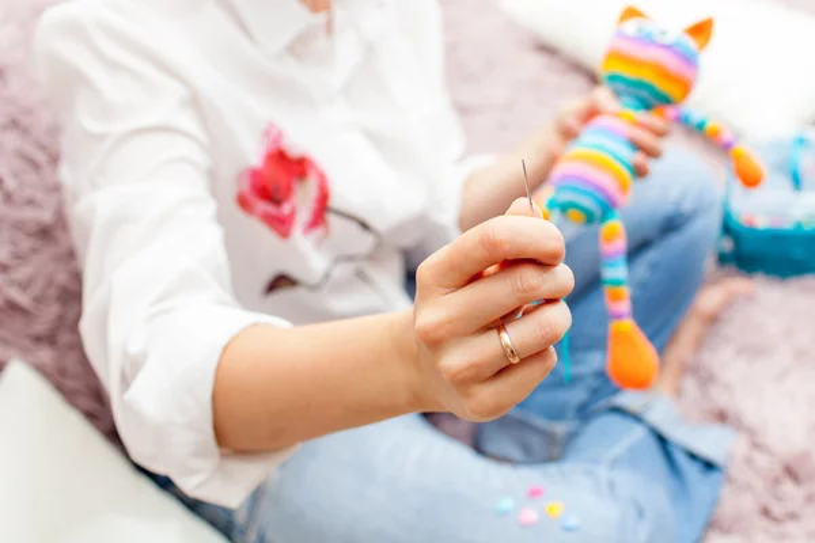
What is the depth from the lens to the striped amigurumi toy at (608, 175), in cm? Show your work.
Edges: (625, 8), (647, 388)
Real span across the line of sight: about 26.3 cm
Span in pixels = sqrt((647 - 625)^2 + (388 - 8)^2) = 381 px
Focal length: about 790 px
Depth = focal length * real span / span in pixels = 790 * 26.3 / 381 = 54.5 cm
